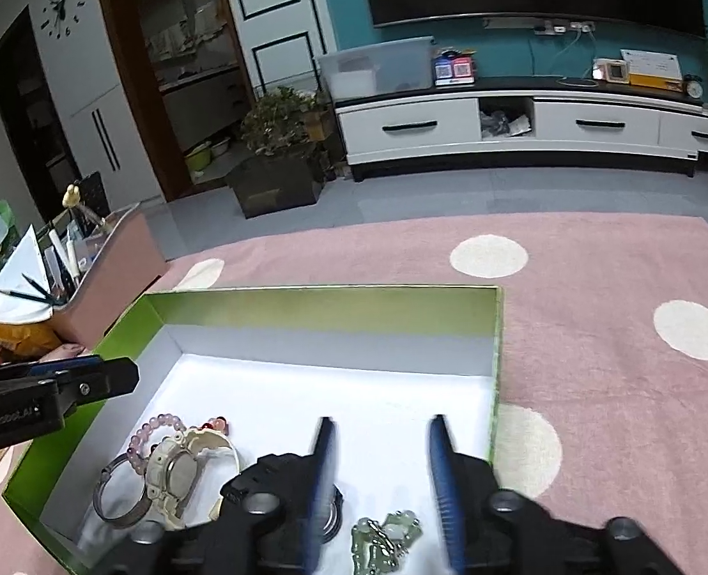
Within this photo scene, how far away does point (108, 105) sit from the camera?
2.11m

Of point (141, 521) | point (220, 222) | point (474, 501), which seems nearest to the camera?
point (474, 501)

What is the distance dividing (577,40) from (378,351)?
1.97 metres

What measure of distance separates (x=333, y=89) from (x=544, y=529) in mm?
1787

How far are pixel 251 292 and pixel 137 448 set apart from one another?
15.1 centimetres

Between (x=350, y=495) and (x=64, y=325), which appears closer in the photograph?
(x=350, y=495)

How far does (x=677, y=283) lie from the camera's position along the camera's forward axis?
0.853ft

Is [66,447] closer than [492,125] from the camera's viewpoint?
Yes

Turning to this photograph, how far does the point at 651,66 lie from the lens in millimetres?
1287

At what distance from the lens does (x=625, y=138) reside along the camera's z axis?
4.397 ft

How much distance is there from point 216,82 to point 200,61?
25.87 inches

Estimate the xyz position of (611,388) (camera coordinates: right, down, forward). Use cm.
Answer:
(16.3, 6.1, 20.5)

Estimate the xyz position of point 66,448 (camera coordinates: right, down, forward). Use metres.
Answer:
(-0.212, 0.108, 0.210)

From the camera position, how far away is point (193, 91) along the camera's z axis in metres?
2.85

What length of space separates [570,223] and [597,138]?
1.45m

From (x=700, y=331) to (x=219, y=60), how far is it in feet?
14.24

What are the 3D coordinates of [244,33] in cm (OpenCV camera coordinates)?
(-60.1, -135.7, 171.7)

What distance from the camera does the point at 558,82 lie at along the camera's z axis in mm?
1409

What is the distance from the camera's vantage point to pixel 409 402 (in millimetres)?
239

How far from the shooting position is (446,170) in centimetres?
173.0

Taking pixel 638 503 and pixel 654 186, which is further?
pixel 654 186

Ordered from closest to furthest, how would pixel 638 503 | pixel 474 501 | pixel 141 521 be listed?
pixel 474 501 < pixel 638 503 < pixel 141 521

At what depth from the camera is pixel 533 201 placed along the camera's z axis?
4.451ft
